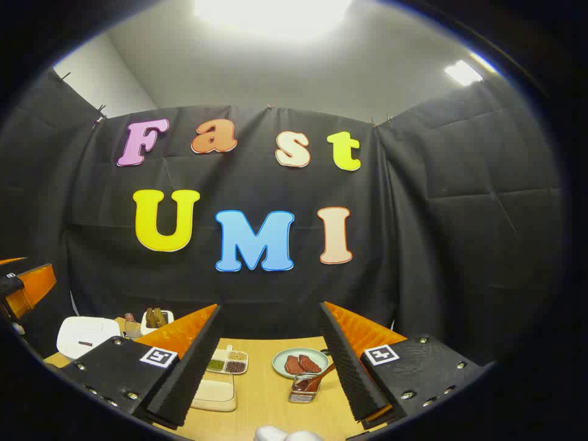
1. What's the distance to the spot at pixel (317, 78) from the camera position? Roughly is fine.
1.16 metres
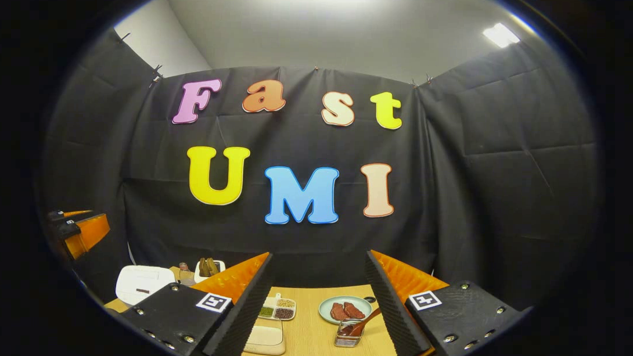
2. What's the distance to the white toaster at (210, 267) from the camera position? Roughly is fine.
0.53 metres
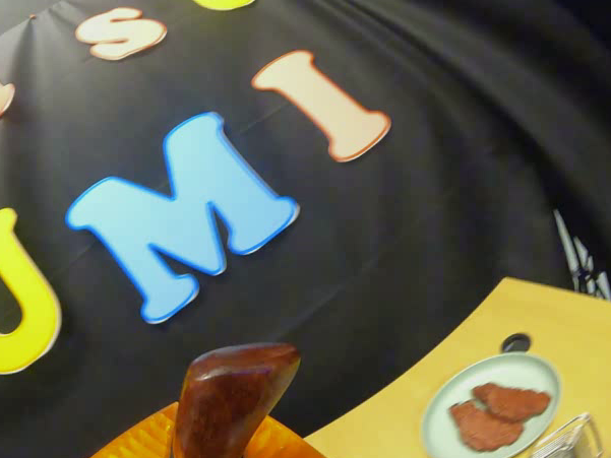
3. What's the distance to the wooden spoon at (224, 422) from the camera position? Roughly is fine.
0.07 metres
